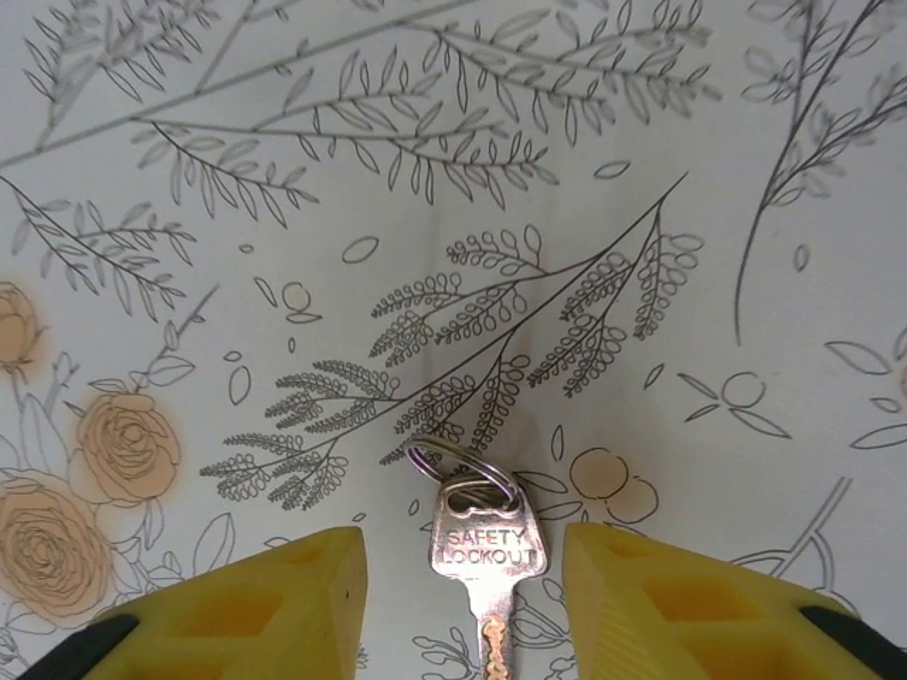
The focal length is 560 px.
> What is the projected distance from the fingertips to the silvery key seen at (x=489, y=547) along the approach direction? I need it in m. Answer in a sentence.
The axial distance from the jaws to the silvery key seen at (x=489, y=547) is 0.011 m.
> Give the horizontal offset in the image from the fingertips to the silvery key seen at (x=489, y=547). I need it in m. Answer in a sentence.
The TCP must translate sideways to align with the silvery key seen at (x=489, y=547), by 0.005 m to the right.
